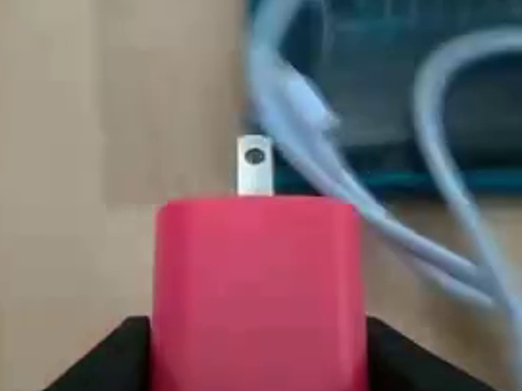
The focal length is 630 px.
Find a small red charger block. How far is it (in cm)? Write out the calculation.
Location: (261, 376)
Edges: (153, 330), (365, 330)
Apparent span = 365 − 153 = 212 px
Physical span ≈ 3.1 cm
Depth = focal length × physical span ÷ apparent span = 630 × 3.1 ÷ 212 = 9.2 cm
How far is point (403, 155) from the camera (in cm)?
14.0
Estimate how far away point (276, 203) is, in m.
0.10
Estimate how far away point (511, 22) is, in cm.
15.2
